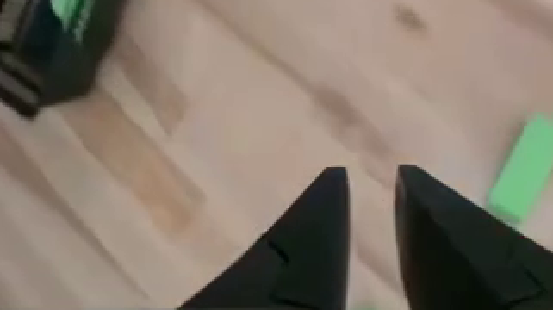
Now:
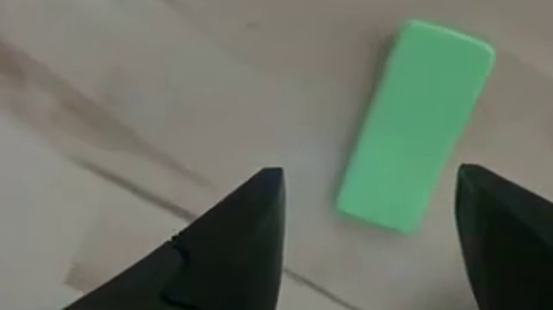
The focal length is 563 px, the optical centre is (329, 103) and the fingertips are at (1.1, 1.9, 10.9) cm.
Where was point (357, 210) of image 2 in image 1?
[499, 204]
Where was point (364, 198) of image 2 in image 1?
[503, 196]
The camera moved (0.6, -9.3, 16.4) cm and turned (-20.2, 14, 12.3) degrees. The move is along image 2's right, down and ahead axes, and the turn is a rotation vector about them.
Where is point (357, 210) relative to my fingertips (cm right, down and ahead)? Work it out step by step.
Same point in image 1: (499, 204)
Lens distortion: small
Corrected for the turn = (499, 204) rotated by (20.2, -14, -12.3) degrees = (353, -19)
Shift in y = -19 - 210 = -229 px
Pixels from centre = -19 - 103 = -122 px
Depth = (focal length * move down - pixels from centre * move ahead) / shift = (563 * (-9.3) - (-122) * 16.4) / (-229) = (-5235.9 - (-2000.8)) / (-229) = -3235.1 / (-229) = 14.1 cm
Right of the camera = (x - centre x) * depth / focal length = (357 - 329) * 14.1 / 563 = 0.7 cm
Down from the camera = (y - centre y) * depth / focal length = (210 - 103) * 14.1 / 563 = 2.7 cm
Offset = (right, down, depth) - fingertips = (0.7, 2.7, 14.1) - (1.1, 1.9, 10.9) = (-0.4, 0.8, 3.2) cm
Is that point where the fingertips would close? no
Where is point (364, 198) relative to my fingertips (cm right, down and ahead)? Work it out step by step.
Same point in image 1: (503, 196)
Lens distortion: small
Corrected for the turn = (503, 196) rotated by (20.2, -14, -12.3) degrees = (355, -27)
Shift in y = -27 - 198 = -225 px
Pixels from centre = -27 - 103 = -130 px
Depth = (focal length * move down - pixels from centre * move ahead) / shift = (563 * (-9.3) - (-130) * 16.4) / (-225) = (-5235.9 - (-2132)) / (-225) = -3103.9 / (-225) = 13.8 cm
Right of the camera = (x - centre x) * depth / focal length = (364 - 329) * 13.8 / 563 = 0.9 cm
Down from the camera = (y - centre y) * depth / focal length = (198 - 103) * 13.8 / 563 = 2.3 cm
Offset = (right, down, depth) - fingertips = (0.9, 2.3, 13.8) - (1.1, 1.9, 10.9) = (-0.2, 0.4, 2.9) cm
Is that point where the fingertips would close? no
